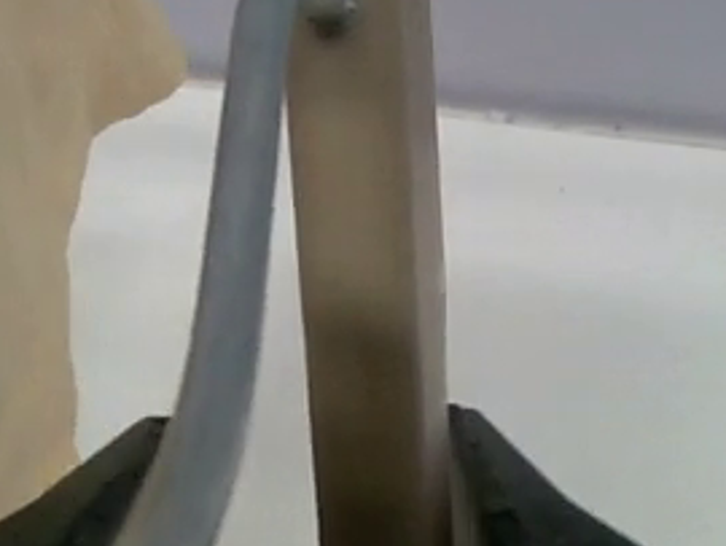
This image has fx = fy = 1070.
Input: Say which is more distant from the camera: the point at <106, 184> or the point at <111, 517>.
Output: the point at <106, 184>
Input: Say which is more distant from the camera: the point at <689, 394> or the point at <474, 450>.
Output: the point at <689, 394>
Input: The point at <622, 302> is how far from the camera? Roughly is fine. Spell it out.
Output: fifty centimetres
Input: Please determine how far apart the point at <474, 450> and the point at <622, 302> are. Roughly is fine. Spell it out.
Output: thirty-eight centimetres
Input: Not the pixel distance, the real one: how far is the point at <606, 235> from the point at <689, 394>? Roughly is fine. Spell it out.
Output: nine centimetres
